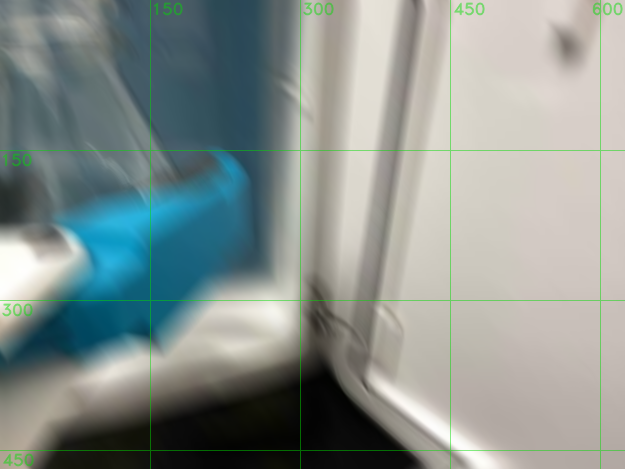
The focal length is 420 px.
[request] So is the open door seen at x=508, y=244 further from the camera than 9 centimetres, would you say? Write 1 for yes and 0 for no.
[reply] 1
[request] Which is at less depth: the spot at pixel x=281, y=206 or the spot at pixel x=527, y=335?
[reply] The spot at pixel x=527, y=335
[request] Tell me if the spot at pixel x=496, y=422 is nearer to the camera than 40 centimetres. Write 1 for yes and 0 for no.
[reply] 1
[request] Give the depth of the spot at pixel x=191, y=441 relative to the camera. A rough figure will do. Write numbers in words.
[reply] Twenty-five centimetres
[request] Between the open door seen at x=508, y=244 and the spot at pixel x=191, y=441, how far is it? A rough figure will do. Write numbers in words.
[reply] Twenty-one centimetres
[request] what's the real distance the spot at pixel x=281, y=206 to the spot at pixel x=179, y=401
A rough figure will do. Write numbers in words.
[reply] Fourteen centimetres
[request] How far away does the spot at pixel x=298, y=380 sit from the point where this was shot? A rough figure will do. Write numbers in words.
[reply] Twenty-nine centimetres
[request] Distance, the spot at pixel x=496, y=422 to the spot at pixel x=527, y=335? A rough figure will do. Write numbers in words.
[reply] Five centimetres
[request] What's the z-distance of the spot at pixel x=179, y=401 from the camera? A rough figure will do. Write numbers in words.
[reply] Twenty-seven centimetres
